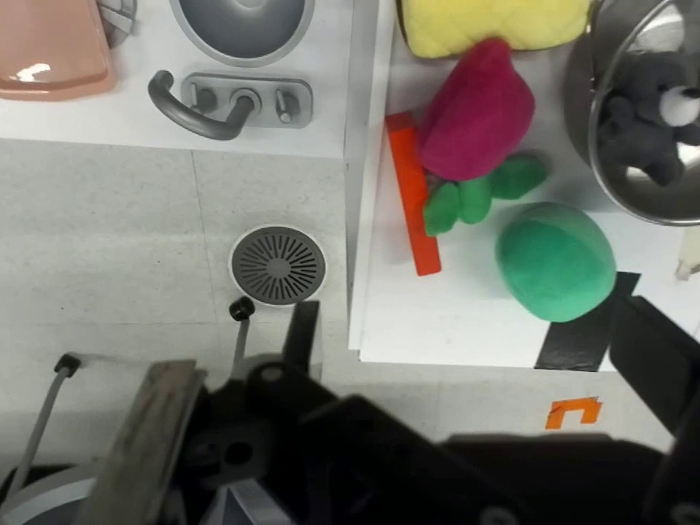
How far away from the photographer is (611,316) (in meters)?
0.366

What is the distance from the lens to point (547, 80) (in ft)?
0.915

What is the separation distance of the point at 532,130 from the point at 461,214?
0.060 meters

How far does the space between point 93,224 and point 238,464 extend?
4.235 ft

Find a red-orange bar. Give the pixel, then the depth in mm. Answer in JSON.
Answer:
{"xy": [413, 194], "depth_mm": 285}

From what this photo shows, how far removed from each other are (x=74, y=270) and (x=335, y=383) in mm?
734

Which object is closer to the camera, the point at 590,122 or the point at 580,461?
the point at 580,461

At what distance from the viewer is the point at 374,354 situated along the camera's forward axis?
0.382 m

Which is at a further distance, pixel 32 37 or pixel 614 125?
pixel 32 37

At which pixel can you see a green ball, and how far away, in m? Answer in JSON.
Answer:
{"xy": [556, 262], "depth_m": 0.283}

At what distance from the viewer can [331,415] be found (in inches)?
3.67

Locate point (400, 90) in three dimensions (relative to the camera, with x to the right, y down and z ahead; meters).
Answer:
(0.027, -0.091, 0.283)

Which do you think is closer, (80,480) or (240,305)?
(80,480)

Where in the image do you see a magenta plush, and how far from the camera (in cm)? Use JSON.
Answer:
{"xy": [480, 109], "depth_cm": 23.8}

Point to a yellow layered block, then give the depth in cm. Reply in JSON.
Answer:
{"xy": [497, 25], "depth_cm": 22.4}

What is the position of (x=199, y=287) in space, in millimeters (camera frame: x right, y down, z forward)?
(-373, 63, 1348)

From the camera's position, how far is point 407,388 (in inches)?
60.29

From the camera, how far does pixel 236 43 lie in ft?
2.061

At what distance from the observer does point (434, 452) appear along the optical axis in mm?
83

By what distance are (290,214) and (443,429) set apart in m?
0.867

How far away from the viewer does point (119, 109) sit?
2.200ft
